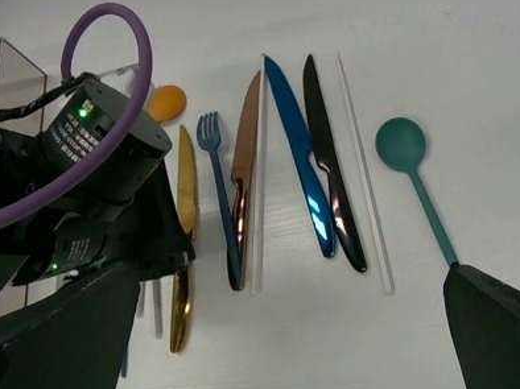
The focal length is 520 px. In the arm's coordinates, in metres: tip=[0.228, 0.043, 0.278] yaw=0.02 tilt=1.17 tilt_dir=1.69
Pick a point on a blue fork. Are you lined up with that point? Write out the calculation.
Blue fork: pixel (207, 124)
Spot straight below the gripper: (378, 332)
Error right in the image ≈ -0.149 m
Error up in the image ≈ 0.195 m
Image right, in the arm's axes = (cos(yaw), sin(yaw)) = (cos(0.02), sin(0.02)) = (1.000, 0.020)
Image up, in the arm's axes = (-sin(yaw), cos(yaw)) = (-0.020, 1.000)
Move = error right · image right + error up · image up = -0.149 · (1.000, 0.020) + 0.195 · (-0.020, 1.000) = (-0.153, 0.192) m
New position = tip + move = (0.228, 0.043) + (-0.153, 0.192) = (0.075, 0.235) m
Distance to move = √((-0.153)² + 0.192²) = 0.246 m
Lined up (within 0.02 m)? 0.246 ≥ 0.02, so no
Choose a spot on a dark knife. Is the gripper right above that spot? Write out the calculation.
Dark knife: pixel (313, 99)
Spot straight below the gripper: (378, 332)
Error right in the image ≈ -0.048 m
Error up in the image ≈ 0.212 m
Image right, in the arm's axes = (cos(yaw), sin(yaw)) = (cos(0.02), sin(0.02)) = (1.000, 0.020)
Image up, in the arm's axes = (-sin(yaw), cos(yaw)) = (-0.020, 1.000)
Move = error right · image right + error up · image up = -0.048 · (1.000, 0.020) + 0.212 · (-0.020, 1.000) = (-0.052, 0.211) m
New position = tip + move = (0.228, 0.043) + (-0.052, 0.211) = (0.176, 0.254) m
Distance to move = √((-0.052)² + 0.211²) = 0.217 m
Lined up (within 0.02 m)? 0.217 ≥ 0.02, so no
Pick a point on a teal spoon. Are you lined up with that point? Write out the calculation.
Teal spoon: pixel (401, 141)
Spot straight below the gripper: (378, 332)
Error right in the image ≈ 0.029 m
Error up in the image ≈ 0.154 m
Image right, in the arm's axes = (cos(yaw), sin(yaw)) = (cos(0.02), sin(0.02)) = (1.000, 0.020)
Image up, in the arm's axes = (-sin(yaw), cos(yaw)) = (-0.020, 1.000)
Move = error right · image right + error up · image up = 0.029 · (1.000, 0.020) + 0.154 · (-0.020, 1.000) = (0.026, 0.155) m
New position = tip + move = (0.228, 0.043) + (0.026, 0.155) = (0.254, 0.198) m
Distance to move = √(0.026² + 0.155²) = 0.157 m
Lined up (within 0.02 m)? 0.157 ≥ 0.02, so no
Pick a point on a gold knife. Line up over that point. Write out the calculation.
Gold knife: pixel (188, 172)
Spot straight below the gripper: (378, 332)
Error right in the image ≈ -0.170 m
Error up in the image ≈ 0.151 m
Image right, in the arm's axes = (cos(yaw), sin(yaw)) = (cos(0.02), sin(0.02)) = (1.000, 0.020)
Image up, in the arm's axes = (-sin(yaw), cos(yaw)) = (-0.020, 1.000)
Move = error right · image right + error up · image up = -0.170 · (1.000, 0.020) + 0.151 · (-0.020, 1.000) = (-0.173, 0.148) m
New position = tip + move = (0.228, 0.043) + (-0.173, 0.148) = (0.055, 0.191) m
Distance to move = √((-0.173)² + 0.148²) = 0.228 m
Already lined up (within 0.02 m)? 0.228 ≥ 0.02, so no
